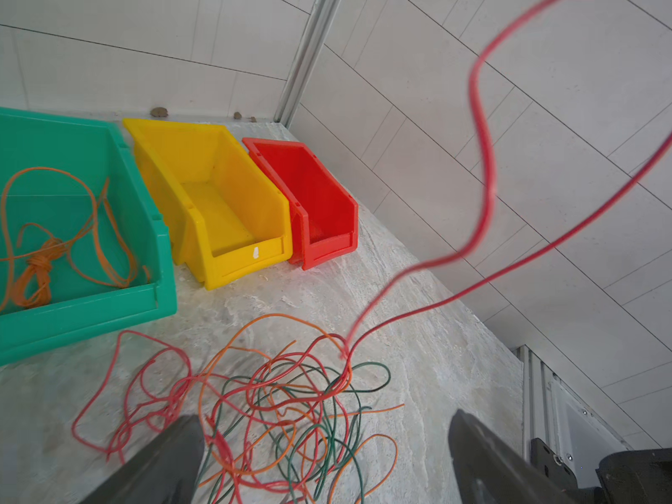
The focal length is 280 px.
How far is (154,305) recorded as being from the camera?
0.223m

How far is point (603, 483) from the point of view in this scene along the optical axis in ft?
0.972

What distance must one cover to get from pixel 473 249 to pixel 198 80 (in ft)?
1.912

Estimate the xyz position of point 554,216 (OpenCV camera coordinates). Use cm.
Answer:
(37.2, -5.5, 49.4)

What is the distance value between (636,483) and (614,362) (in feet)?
1.050

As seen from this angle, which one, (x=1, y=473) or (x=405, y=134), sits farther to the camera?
(x=405, y=134)

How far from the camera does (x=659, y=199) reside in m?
0.428

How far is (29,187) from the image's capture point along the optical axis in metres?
0.253

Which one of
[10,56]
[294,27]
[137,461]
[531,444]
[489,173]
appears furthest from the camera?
[294,27]

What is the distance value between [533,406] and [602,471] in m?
0.152

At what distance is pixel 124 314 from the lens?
20.9cm

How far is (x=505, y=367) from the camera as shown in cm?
49.2

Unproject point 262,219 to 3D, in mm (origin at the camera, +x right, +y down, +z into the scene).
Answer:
(-94, -37, 355)

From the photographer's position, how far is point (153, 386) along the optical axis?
0.708 ft

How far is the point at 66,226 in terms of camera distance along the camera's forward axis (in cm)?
25.7

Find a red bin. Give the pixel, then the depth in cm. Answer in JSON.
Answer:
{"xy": [319, 244], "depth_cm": 36.3}

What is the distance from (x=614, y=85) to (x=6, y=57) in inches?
29.69

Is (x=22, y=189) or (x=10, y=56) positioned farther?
(x=10, y=56)
